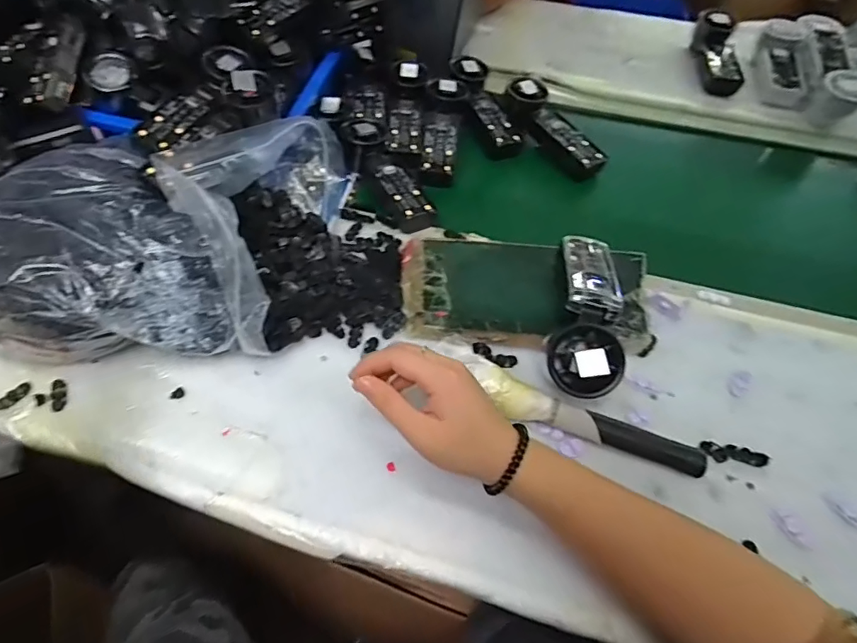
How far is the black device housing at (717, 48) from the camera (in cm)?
77.2
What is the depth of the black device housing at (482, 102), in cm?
68.6
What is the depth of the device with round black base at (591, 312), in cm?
44.5
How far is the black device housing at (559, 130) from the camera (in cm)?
66.4
